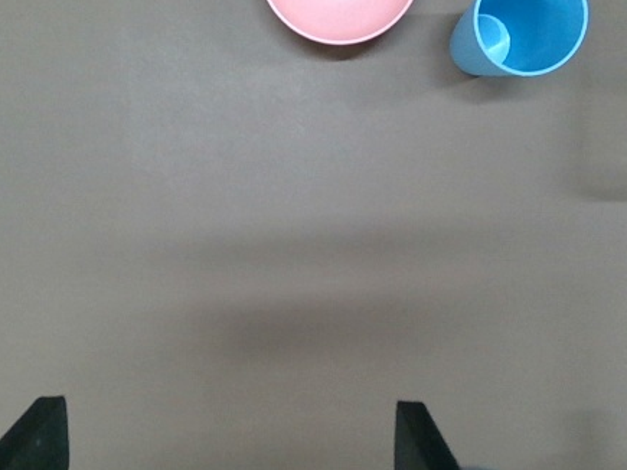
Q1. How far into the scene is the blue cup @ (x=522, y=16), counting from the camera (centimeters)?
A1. 48 centimetres

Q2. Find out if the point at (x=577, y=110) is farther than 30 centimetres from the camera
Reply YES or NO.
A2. YES

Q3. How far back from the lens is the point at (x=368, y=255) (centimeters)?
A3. 54 centimetres

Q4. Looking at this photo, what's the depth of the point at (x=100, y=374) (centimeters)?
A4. 54 centimetres

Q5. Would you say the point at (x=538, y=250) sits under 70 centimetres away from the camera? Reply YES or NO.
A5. YES

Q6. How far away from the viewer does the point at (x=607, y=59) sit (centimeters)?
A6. 52 centimetres

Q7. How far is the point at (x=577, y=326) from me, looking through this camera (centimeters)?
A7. 56 centimetres

